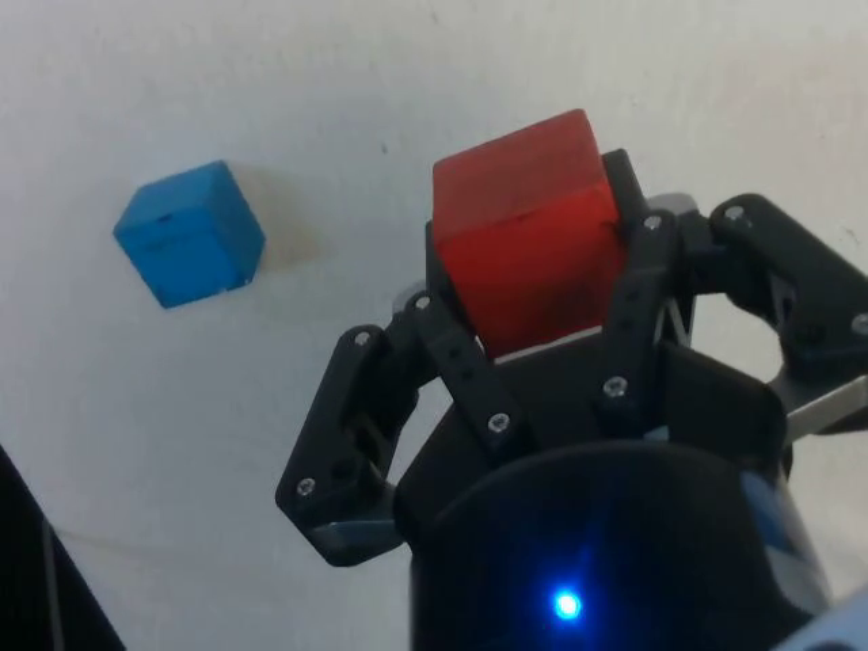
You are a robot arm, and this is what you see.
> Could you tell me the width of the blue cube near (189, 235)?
Approximately 6.8 cm.
